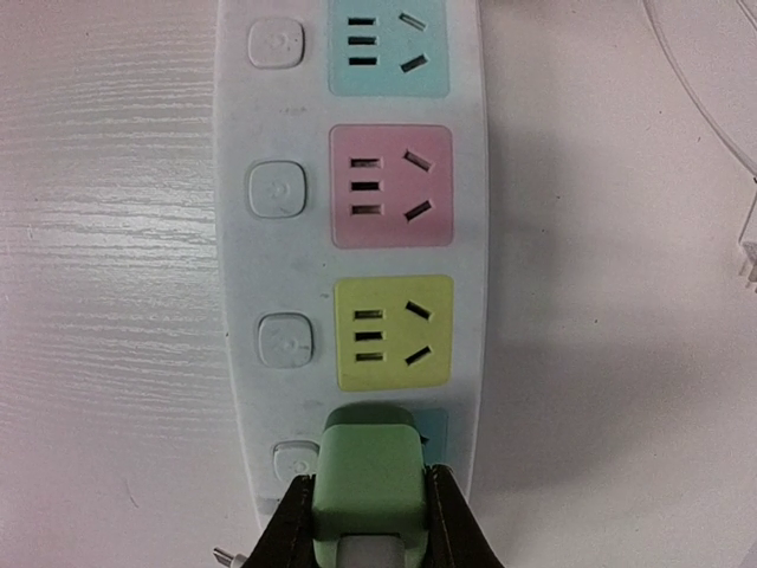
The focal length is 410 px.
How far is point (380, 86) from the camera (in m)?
0.101
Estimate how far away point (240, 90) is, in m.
0.098
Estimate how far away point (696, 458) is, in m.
0.185
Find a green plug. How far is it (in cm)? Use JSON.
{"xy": [369, 479], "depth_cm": 8.3}
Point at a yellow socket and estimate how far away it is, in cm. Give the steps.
Pixel: (393, 333)
Edge pixels: (335, 335), (452, 331)
Size in pixels = √((452 − 335)² + (335 − 331)²) = 117 px
True size ≈ 3.4 cm
Distance = focal length × true size ÷ size in pixels = 410 × 3.4 ÷ 117 = 11.9 cm
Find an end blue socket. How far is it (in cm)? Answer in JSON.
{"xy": [437, 434], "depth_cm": 12.2}
